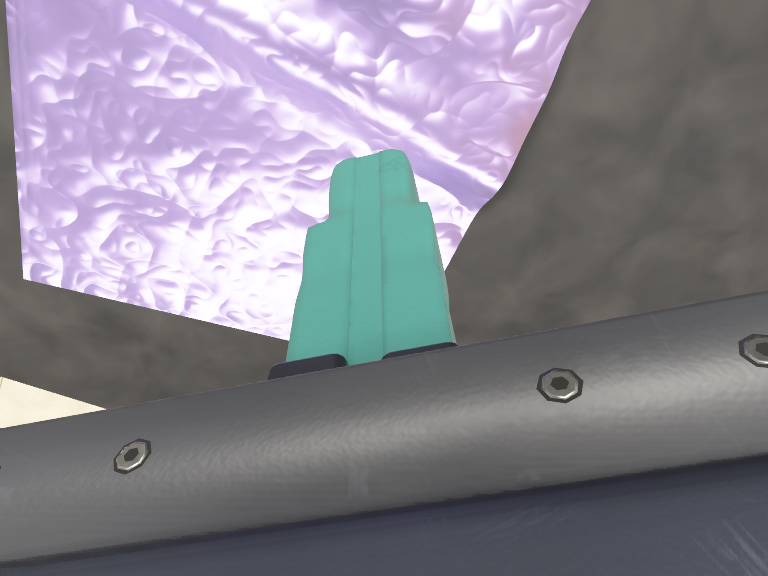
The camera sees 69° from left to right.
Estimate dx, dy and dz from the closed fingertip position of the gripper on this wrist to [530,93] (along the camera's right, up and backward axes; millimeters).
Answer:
(71, 64, -110)

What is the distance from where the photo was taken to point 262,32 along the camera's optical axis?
0.783ft

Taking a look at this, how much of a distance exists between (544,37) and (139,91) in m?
0.19

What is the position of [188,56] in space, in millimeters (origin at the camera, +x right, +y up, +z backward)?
(-90, 107, -255)

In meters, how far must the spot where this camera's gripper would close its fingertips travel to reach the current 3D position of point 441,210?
0.17

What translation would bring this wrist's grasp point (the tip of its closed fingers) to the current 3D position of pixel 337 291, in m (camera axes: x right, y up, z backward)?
(-0.007, -0.028, 0.049)

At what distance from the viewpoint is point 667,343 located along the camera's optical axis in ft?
0.20

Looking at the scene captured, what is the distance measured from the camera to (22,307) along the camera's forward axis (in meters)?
0.35

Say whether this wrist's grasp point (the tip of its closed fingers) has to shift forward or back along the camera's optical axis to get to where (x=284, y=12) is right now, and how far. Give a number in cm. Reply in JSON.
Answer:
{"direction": "forward", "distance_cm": 8.7}

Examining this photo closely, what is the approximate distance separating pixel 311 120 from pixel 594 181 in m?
0.15

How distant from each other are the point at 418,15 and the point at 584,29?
0.08 meters

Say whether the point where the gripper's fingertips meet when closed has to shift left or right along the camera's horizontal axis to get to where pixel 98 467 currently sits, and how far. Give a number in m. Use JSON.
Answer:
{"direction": "left", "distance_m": 0.032}

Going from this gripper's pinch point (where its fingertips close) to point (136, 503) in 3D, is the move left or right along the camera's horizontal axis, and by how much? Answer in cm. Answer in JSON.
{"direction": "left", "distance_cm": 2.5}

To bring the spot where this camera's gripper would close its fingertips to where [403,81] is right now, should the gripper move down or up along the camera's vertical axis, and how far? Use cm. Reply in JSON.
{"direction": "up", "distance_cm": 6.8}

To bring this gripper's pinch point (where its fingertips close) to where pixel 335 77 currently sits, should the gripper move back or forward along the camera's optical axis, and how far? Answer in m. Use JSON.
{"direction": "forward", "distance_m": 0.100}

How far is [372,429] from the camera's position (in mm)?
61

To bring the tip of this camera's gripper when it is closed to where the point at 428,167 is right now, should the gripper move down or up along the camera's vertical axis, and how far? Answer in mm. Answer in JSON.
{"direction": "up", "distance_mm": 35}

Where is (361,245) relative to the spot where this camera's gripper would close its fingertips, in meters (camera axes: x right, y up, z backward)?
(-0.003, -0.019, 0.038)

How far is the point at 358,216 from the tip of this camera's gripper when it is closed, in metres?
0.03

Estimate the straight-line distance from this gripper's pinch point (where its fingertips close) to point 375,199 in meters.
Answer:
0.03
